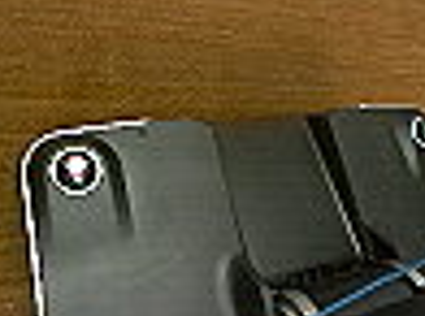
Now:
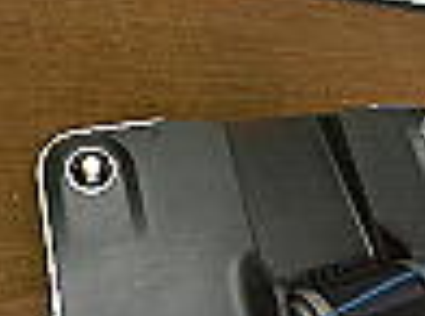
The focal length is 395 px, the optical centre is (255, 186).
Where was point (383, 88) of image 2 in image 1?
[373, 87]
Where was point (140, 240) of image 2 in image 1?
[128, 241]
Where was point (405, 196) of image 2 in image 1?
[392, 196]
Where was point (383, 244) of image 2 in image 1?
[370, 244]
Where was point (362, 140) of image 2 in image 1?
[350, 140]
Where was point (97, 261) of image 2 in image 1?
[83, 263]
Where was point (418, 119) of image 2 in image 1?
[406, 119]
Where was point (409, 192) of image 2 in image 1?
[397, 192]
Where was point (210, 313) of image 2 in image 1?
[197, 314]
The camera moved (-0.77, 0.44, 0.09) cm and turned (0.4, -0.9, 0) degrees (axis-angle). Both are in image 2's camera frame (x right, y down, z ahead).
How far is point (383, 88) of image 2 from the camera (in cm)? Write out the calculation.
Same point in image 1: (373, 87)
Lens distortion: small
With the camera's turn undone = (373, 87) rotated by (-0.4, 0.9, 0) degrees = (380, 89)
Shift in x = 380 - 383 = -3 px, too small to triangulate
Depth ≈ 78.3 cm
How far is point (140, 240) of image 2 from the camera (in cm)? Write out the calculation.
Same point in image 1: (128, 241)
Lens distortion: small
With the camera's turn undone = (128, 241) rotated by (-0.4, 0.9, 0) degrees = (135, 244)
Shift in x = 135 - 140 = -5 px, too small to triangulate
Depth ≈ 44.5 cm
